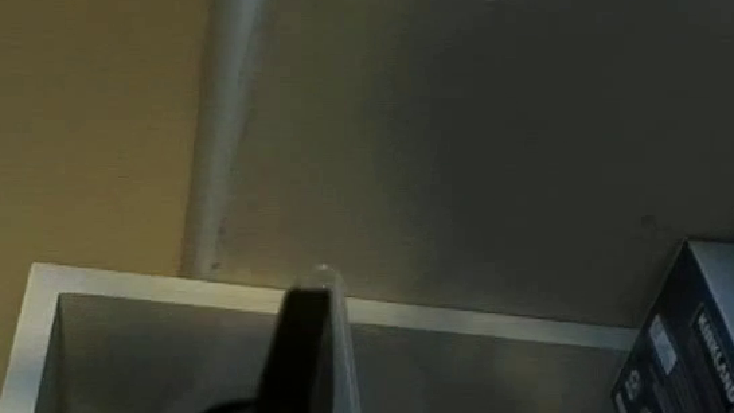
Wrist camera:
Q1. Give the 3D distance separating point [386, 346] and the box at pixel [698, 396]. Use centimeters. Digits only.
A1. 14.1

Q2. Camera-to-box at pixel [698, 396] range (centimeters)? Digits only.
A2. 39.6

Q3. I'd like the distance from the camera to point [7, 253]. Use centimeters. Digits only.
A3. 87.0

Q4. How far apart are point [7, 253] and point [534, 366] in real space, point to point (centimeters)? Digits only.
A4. 55.6

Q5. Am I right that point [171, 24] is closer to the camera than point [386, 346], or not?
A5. no

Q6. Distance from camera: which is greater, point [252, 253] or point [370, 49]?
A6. point [252, 253]

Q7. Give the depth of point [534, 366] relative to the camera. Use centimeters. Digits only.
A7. 47.7

